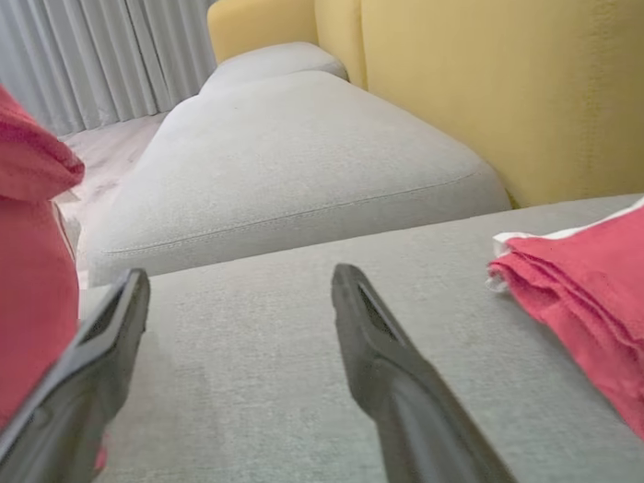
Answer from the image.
> How far apart, point to point, are the yellow backrest at (566, 43) and pixel (146, 81)?
A: 1.83 m B: 3.35 m C: 6.13 m D: 1.00 m
B
> How far apart, point to point, are pixel (169, 454) and pixel (126, 59)?
A: 29.19 m B: 7.24 m C: 3.61 m D: 14.54 m
C
> How far apart, point to point, are pixel (140, 181) and pixel (251, 433)?
A: 0.30 m B: 0.59 m
B
> How far apart, point to point, are pixel (172, 392) and pixel (635, 139)?
A: 1.00 m B: 0.50 m
B
> From the camera's point of view, is the yellow backrest at (566, 43) more than 0.3 m away?
A: Yes B: No
A
